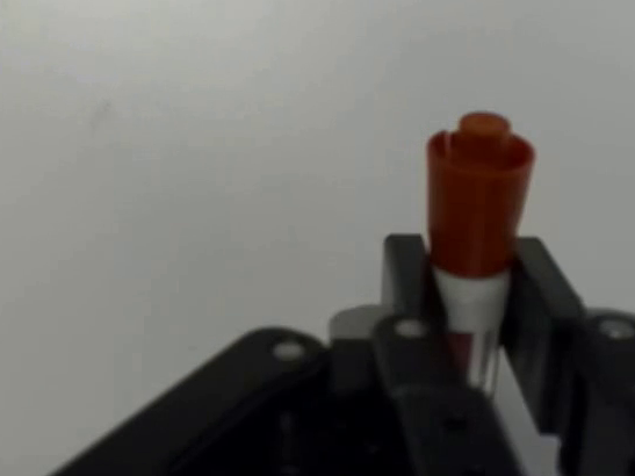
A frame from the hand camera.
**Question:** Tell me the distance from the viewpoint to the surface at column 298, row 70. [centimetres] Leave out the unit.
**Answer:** 22.3

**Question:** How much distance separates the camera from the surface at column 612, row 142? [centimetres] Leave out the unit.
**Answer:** 23.1

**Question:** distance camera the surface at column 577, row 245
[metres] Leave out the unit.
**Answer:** 0.230

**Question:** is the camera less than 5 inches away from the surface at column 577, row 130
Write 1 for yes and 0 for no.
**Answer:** 0

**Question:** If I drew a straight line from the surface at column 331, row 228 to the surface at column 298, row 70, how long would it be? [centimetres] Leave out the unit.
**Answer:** 4.3

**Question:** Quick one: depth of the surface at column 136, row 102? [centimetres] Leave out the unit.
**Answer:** 21.9

